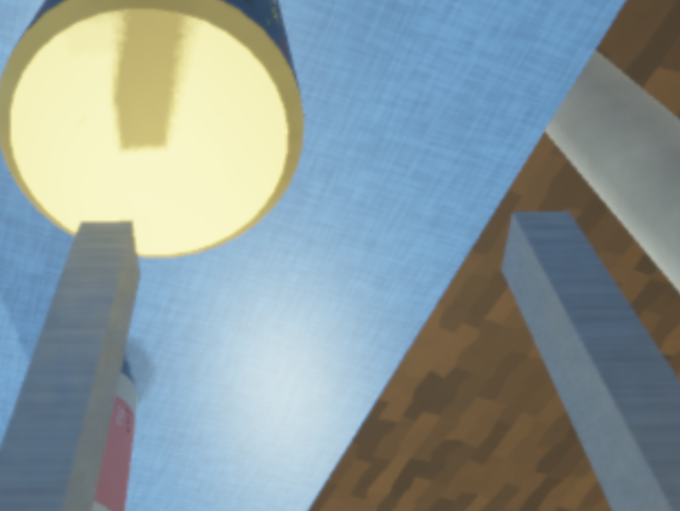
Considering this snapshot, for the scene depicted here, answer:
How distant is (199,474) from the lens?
404mm

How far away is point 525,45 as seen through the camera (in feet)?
0.923

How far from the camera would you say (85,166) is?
0.150m

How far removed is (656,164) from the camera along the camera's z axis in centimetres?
61.4

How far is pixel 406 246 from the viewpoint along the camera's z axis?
330mm

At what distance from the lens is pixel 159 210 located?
160 mm

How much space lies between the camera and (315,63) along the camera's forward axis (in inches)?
10.73

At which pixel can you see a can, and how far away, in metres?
(157, 79), 0.141 metres
